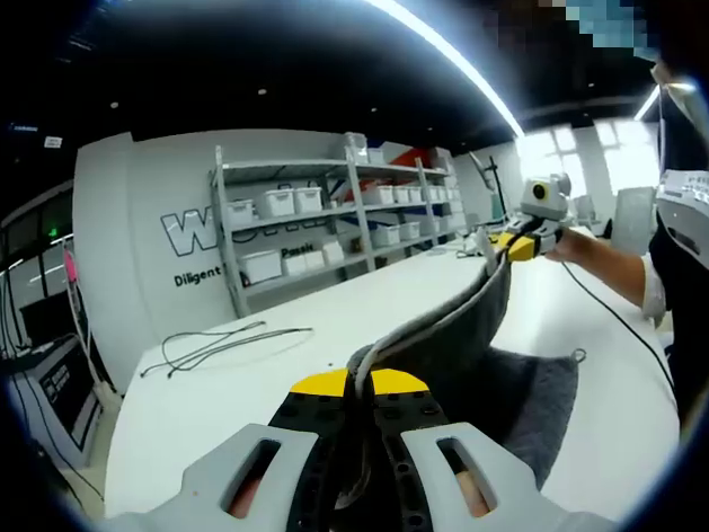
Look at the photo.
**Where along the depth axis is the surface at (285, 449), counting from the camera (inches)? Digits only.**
2.0

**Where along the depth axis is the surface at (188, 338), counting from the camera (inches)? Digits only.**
27.4

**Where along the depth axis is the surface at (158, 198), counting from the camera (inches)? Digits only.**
70.7

